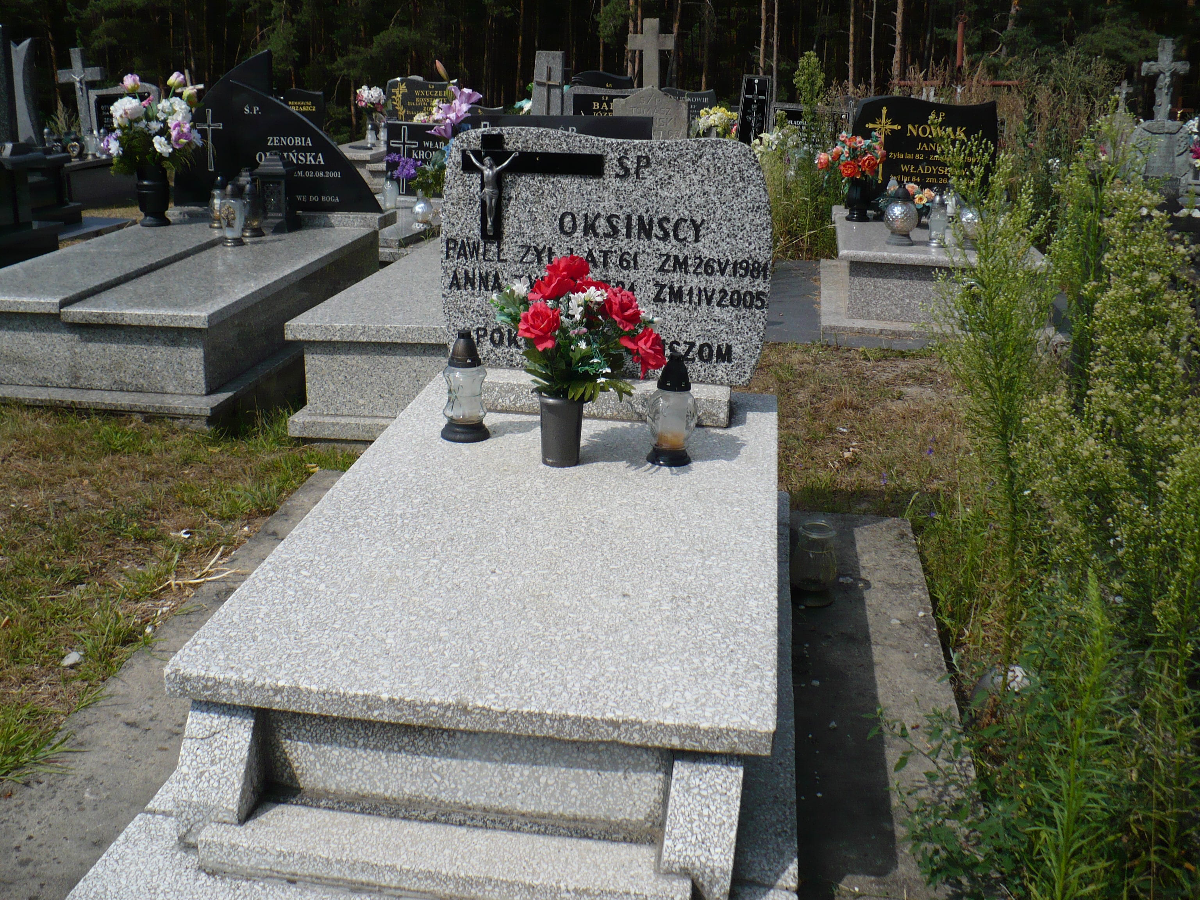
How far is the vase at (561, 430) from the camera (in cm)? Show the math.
Endpoints: (561, 397), (555, 467)
True span ≈ 16.2 cm
Span in pixels = √((561 - 555)² + (467 - 397)²) = 70 px
Focal length ≈ 1280 px
Depth = focal length × true span / span in pixels = 1280 × 16.2 / 70 = 296.2 cm
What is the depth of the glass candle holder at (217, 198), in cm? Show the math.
Endpoints: (220, 175), (213, 228)
True span ≈ 25.9 cm
Span in pixels = √((220 - 213)² + (228 - 175)²) = 53 px
Depth = focal length × true span / span in pixels = 1280 × 25.9 / 53 = 625.5 cm
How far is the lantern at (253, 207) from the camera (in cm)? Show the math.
Endpoints: (246, 167), (252, 238)
True span ≈ 34.2 cm
Span in pixels = √((252 - 246)² + (238 - 167)²) = 71 px
Depth = focal length × true span / span in pixels = 1280 × 34.2 / 71 = 616.6 cm
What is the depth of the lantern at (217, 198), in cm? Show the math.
Endpoints: (220, 175), (213, 228)
True span ≈ 25.8 cm
Span in pixels = √((220 - 213)² + (228 - 175)²) = 53 px
Depth = focal length × true span / span in pixels = 1280 × 25.8 / 53 = 623.1 cm
